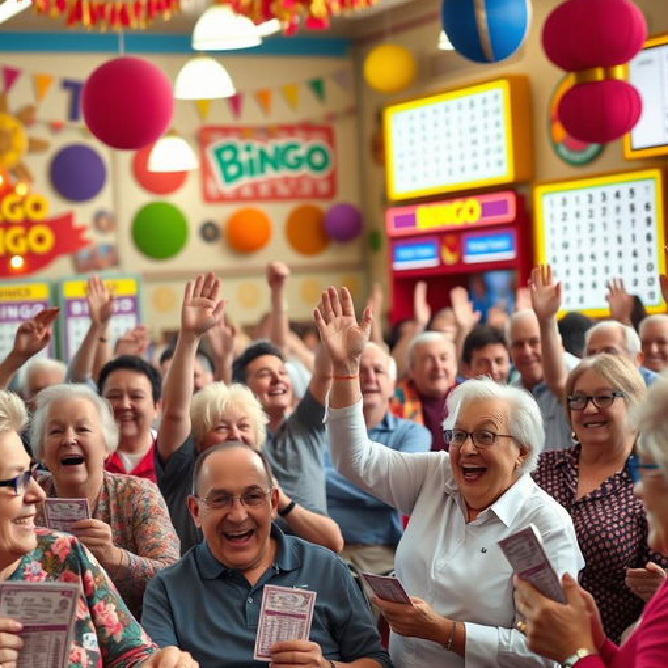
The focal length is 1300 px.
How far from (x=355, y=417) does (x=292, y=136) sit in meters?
9.37

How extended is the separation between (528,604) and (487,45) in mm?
4148

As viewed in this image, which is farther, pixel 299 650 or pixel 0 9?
pixel 0 9

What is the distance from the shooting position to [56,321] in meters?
11.4

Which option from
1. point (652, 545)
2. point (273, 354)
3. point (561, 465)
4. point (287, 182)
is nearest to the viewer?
point (652, 545)

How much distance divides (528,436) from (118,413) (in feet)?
6.27

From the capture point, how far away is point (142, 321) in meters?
11.4

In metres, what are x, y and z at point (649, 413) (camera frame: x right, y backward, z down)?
(0.54, -2.25, 0.14)

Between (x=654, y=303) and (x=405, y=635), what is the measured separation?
6526mm

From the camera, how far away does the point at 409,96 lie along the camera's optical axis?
12.3m

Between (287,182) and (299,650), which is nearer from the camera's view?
(299,650)

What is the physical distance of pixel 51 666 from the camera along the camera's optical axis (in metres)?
2.37

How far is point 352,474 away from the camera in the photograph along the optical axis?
3.79 meters

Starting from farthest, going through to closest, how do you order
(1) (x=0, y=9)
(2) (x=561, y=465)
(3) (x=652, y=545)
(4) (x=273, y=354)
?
1. (1) (x=0, y=9)
2. (4) (x=273, y=354)
3. (2) (x=561, y=465)
4. (3) (x=652, y=545)

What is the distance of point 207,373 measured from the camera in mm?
6296

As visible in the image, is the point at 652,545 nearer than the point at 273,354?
Yes

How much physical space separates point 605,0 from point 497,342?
1.70 meters

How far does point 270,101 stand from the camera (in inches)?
505

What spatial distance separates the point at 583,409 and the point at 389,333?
6.16 metres

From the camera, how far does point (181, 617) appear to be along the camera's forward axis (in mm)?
3183

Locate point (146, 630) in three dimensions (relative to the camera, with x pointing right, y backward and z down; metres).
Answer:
(-0.45, -3.13, 0.72)

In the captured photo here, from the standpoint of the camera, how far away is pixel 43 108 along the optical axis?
12.0 meters

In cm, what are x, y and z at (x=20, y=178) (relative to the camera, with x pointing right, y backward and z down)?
(-288, -1195, -142)
